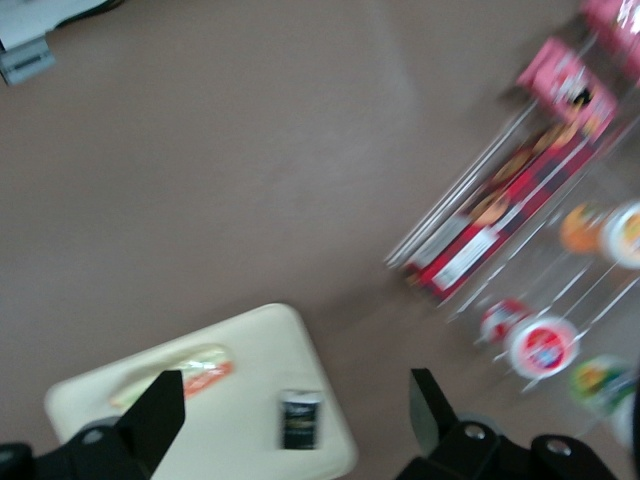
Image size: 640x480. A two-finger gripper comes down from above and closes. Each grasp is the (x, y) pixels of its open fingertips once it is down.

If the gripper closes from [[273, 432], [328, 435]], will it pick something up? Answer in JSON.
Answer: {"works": true}

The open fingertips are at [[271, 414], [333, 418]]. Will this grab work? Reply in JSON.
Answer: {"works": true}

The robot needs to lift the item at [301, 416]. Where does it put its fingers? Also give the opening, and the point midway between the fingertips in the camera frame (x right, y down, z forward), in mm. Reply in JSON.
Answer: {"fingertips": [[275, 416], [330, 418]], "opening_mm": 76, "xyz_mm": [-30, 247, 536]}

